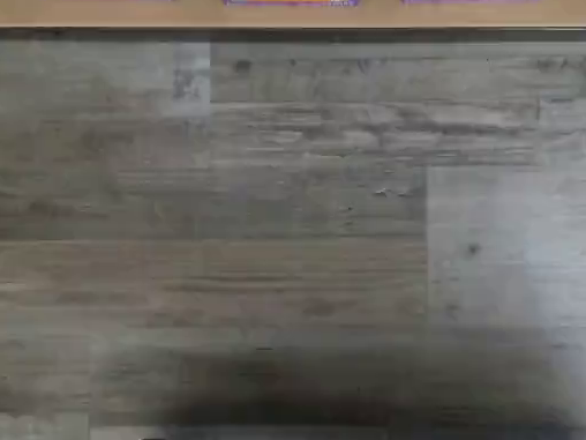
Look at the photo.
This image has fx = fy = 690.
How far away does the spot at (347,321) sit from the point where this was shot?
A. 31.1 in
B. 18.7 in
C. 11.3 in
A
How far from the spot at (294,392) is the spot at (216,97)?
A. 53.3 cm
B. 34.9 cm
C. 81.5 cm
B
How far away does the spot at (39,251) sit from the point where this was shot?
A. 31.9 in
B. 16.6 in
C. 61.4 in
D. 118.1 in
A
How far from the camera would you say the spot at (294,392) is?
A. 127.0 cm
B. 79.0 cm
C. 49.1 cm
B
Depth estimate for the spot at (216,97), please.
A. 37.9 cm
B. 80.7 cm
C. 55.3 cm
B
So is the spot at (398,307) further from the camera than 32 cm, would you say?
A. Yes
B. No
A
